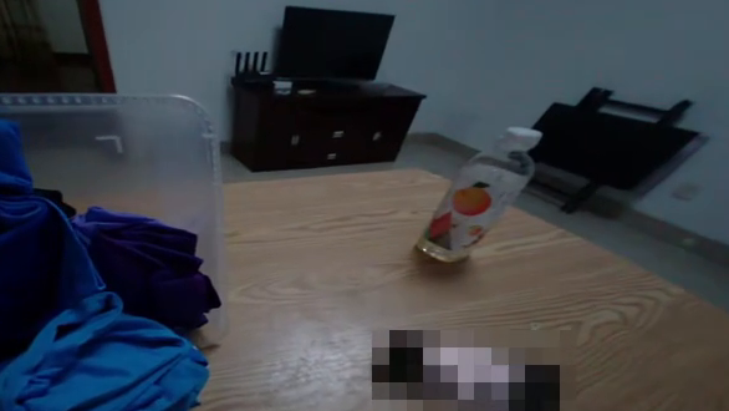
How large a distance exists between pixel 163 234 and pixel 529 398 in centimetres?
40.4

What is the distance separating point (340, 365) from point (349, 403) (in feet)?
0.164

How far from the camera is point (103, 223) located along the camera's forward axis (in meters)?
0.309

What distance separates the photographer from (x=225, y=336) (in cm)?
36.4

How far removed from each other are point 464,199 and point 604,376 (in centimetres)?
30.8

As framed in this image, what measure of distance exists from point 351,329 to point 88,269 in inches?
11.89

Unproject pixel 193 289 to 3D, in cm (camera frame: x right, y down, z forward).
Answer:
(-15.1, 9.6, 31.1)

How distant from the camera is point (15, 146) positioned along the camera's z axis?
24.3cm

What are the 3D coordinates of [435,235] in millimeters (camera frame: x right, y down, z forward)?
(99, 62, 611)

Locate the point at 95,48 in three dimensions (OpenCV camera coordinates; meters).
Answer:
(-1.434, -1.118, 2.055)

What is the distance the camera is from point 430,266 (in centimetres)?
60.1

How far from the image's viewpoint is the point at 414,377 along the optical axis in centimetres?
36.6

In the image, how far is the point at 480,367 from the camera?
372 millimetres

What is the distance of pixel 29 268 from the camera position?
0.229m

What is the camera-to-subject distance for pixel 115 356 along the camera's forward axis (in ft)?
0.721

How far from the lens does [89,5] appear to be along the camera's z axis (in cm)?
198.7
